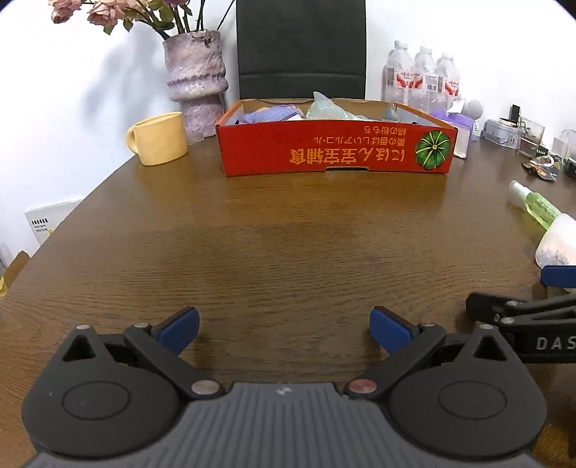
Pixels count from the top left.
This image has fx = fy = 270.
Let me know the depth of the point at [257, 198]. Answer in meters. Answer in JSON. Answer: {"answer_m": 0.283}
From this vantage point, how far off is the black chair seen at [301, 46] (meters)? Answer in JSON. Answer: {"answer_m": 0.406}
Please tell me the depth of the flower vase seen at [196, 71] as seen from the camera. Answer in meters. Answer in JSON. Answer: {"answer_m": 0.420}
For the point at [119, 378] and the round wooden desk seen at [273, 230], which is farther from the camera? Answer in JSON. Answer: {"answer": "round wooden desk seen at [273, 230]"}
What is the distance between the camera and the point at [371, 241] (meters)? Answer in JSON. Answer: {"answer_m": 0.216}
